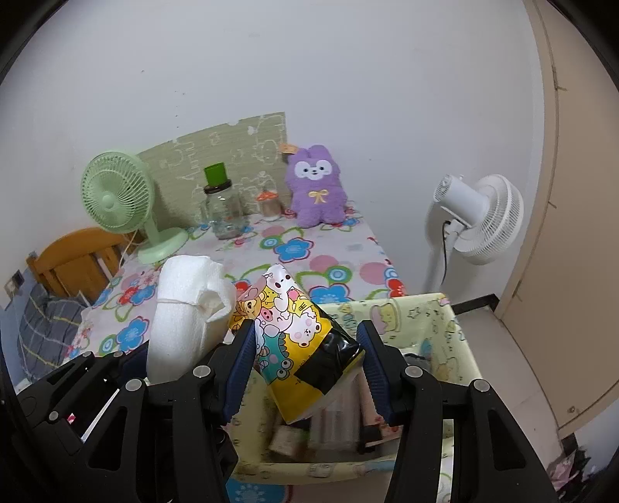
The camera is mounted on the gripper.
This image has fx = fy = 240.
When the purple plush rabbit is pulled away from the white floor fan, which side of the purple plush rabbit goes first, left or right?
Left.
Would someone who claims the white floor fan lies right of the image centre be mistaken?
No.
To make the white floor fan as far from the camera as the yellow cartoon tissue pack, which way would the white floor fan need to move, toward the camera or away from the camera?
Toward the camera.
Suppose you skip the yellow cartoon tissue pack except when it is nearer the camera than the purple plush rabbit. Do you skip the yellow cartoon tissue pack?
No.
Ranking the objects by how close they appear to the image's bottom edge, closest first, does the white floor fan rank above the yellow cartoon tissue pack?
No.
